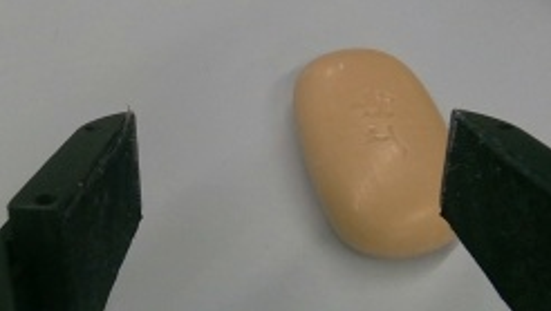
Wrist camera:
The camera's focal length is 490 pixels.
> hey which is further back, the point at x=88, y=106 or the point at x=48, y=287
Of the point at x=88, y=106 and the point at x=48, y=287, the one with the larger depth is the point at x=88, y=106.
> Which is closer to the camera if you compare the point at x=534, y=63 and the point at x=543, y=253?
The point at x=534, y=63 and the point at x=543, y=253 differ in depth, and the closer of them is the point at x=543, y=253.
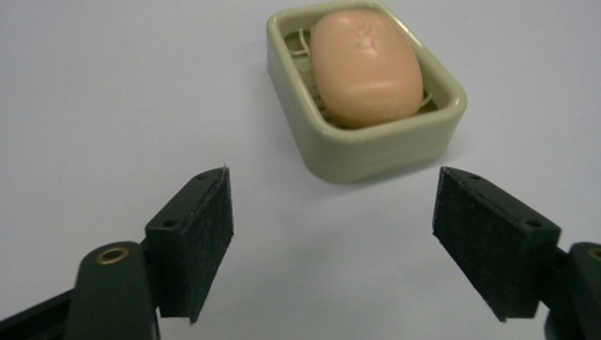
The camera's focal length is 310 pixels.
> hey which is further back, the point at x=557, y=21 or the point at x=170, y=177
Of the point at x=557, y=21 and the point at x=170, y=177, the one with the larger depth is the point at x=557, y=21.
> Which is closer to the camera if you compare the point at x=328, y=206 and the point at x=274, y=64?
The point at x=328, y=206 and the point at x=274, y=64 differ in depth, and the closer of them is the point at x=328, y=206.
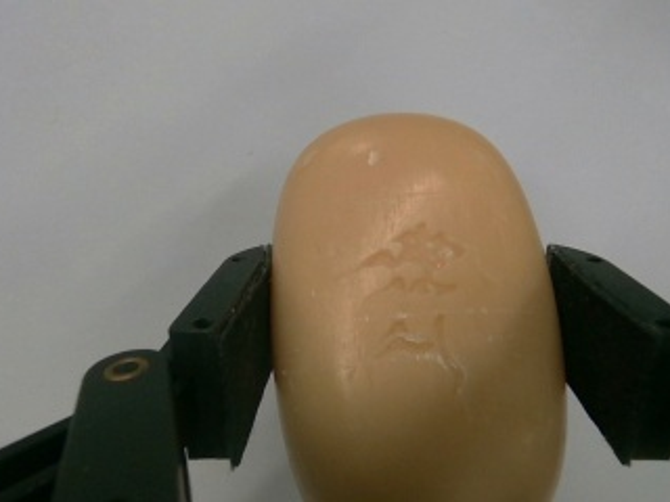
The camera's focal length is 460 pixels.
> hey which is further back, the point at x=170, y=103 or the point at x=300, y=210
Of the point at x=170, y=103 and the point at x=300, y=210, the one with the larger depth is the point at x=170, y=103.
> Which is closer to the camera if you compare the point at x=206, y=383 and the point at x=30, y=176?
The point at x=206, y=383 and the point at x=30, y=176 differ in depth, and the closer of them is the point at x=206, y=383.
